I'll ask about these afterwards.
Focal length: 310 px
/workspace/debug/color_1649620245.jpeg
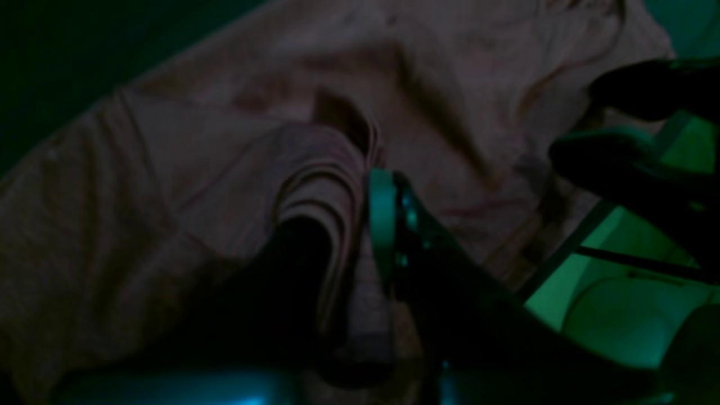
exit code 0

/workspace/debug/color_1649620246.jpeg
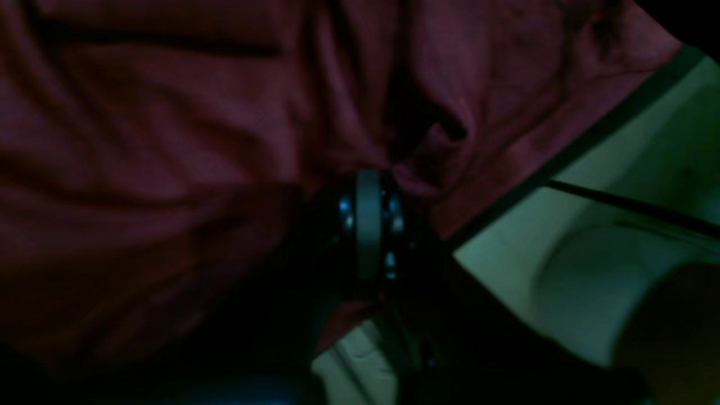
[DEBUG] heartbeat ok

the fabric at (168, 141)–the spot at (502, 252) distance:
1.354 m
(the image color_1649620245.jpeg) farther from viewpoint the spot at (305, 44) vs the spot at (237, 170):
the spot at (305, 44)
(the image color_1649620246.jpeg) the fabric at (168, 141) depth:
0.107 m
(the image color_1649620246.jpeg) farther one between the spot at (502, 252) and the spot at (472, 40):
the spot at (502, 252)
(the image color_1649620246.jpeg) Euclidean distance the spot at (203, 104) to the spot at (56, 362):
0.121 m
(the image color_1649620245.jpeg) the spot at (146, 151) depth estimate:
0.120 m
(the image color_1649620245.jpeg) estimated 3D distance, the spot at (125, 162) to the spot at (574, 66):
0.265 m
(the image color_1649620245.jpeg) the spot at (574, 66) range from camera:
0.208 m
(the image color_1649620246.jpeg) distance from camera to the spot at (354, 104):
0.121 m
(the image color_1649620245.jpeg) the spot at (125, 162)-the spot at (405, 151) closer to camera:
the spot at (125, 162)
